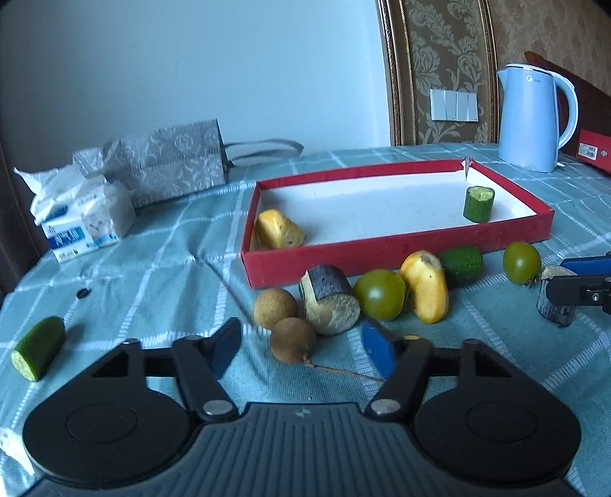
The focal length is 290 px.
Prompt: nearer the camera? the brown longan at (292,340) or point (132,186)
Tell me briefly.
Response: The brown longan at (292,340) is closer.

Prompt: nearer the camera? point (191,283) or point (338,200)
Tell me briefly.
Response: Point (191,283) is closer.

Prompt: nearer the camera? point (415,144) or point (510,94)
Tell me briefly.
Response: Point (510,94) is closer.

Prompt: nearer the camera? point (249,189) or point (259,360)
Tell me briefly.
Response: Point (259,360) is closer.

Prompt: If I drew a straight line from point (338,200) to the brown longan at (292,340), how long would it be? Tell me briefly.
Response: Straight line: 236 mm.

